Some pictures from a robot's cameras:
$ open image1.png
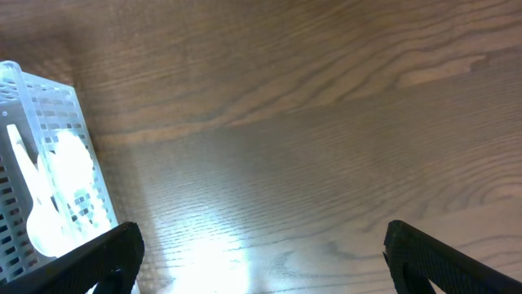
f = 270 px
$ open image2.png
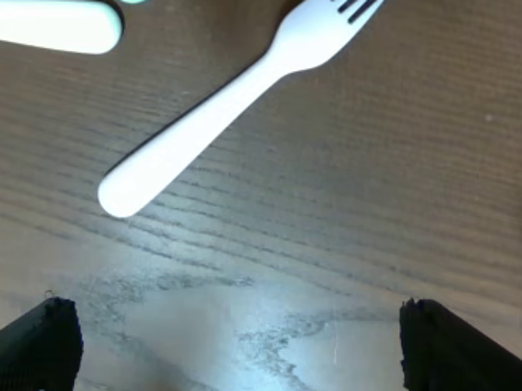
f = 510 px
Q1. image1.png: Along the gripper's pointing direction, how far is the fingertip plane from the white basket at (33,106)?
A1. Approx. 16.4 cm.

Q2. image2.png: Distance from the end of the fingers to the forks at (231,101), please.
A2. About 14.2 cm from the forks at (231,101).

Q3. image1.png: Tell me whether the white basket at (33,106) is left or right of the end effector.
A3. Left, judging by the image.

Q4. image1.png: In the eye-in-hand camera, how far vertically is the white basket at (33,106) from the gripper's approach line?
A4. Nudge it 0.3 cm up.

